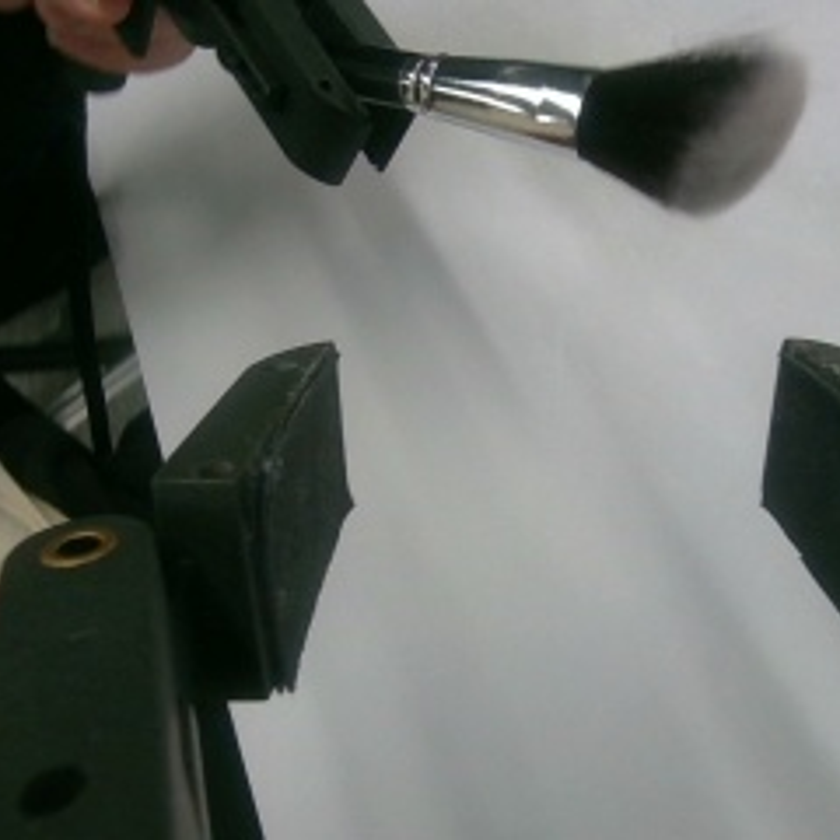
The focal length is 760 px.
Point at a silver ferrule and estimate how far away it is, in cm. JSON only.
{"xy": [505, 96], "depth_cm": 14.0}
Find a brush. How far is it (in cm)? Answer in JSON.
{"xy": [677, 120], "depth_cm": 11.4}
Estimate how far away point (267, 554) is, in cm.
7.5
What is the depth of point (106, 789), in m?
0.047
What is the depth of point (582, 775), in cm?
17.6
